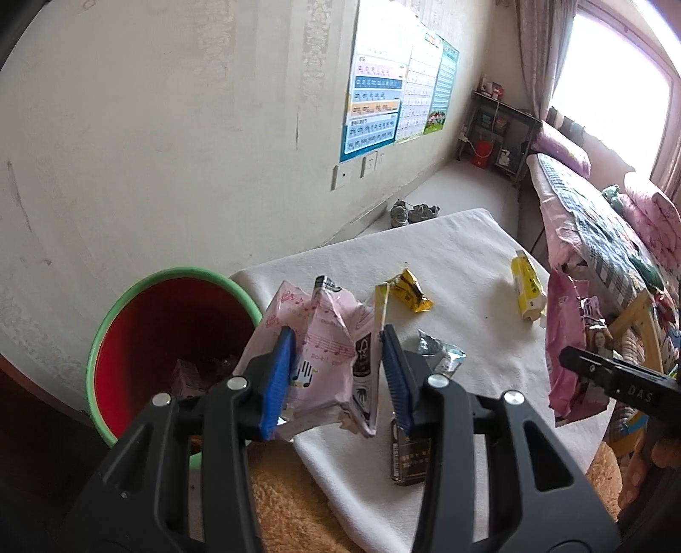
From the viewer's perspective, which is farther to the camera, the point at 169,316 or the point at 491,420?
the point at 169,316

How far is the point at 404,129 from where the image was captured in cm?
102.9

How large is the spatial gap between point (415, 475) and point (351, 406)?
0.170 metres

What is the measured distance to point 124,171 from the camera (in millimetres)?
281

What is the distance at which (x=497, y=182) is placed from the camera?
6.505ft

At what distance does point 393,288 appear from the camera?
1.117ft

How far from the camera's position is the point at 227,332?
344 mm

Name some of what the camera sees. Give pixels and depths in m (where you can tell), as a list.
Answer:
- yellow carton (527, 286): 0.338 m
- dark brown packet (410, 455): 0.193 m
- bed (604, 229)
- crumpled pale pink wrapper (319, 340): 0.111 m
- yellow triangular wrapper (410, 292): 0.320 m
- silver-blue crumpled wrapper (439, 352): 0.250 m

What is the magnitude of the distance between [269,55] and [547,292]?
0.581 metres

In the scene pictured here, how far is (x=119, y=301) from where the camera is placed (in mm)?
248

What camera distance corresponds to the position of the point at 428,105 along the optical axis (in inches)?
43.98

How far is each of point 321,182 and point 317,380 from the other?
0.724 meters

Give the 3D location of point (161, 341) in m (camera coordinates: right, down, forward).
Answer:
(-0.274, 0.114, 0.329)

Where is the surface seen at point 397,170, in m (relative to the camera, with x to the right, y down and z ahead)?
(0.293, -0.486, 1.204)

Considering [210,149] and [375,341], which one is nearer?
[375,341]

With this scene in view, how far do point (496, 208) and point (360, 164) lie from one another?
1.267m

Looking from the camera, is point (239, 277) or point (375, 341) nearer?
point (375, 341)

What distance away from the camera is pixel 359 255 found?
397mm
